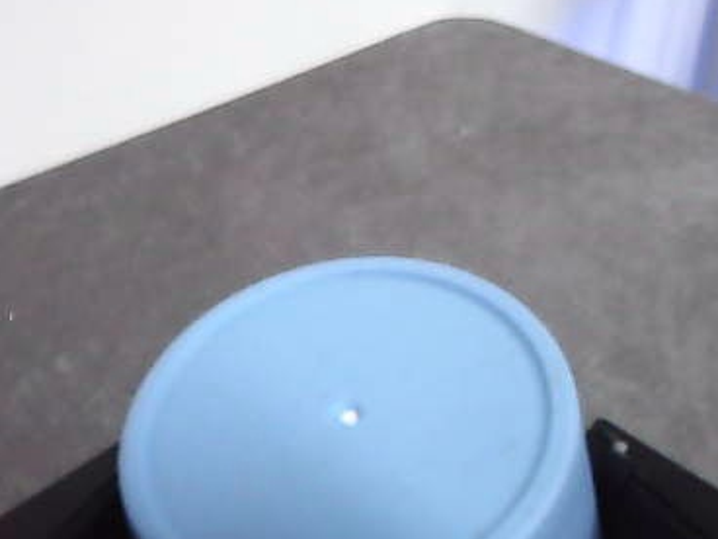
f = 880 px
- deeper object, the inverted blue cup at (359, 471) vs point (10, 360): point (10, 360)
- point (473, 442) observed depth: 0.098 m
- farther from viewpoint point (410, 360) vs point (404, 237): point (404, 237)
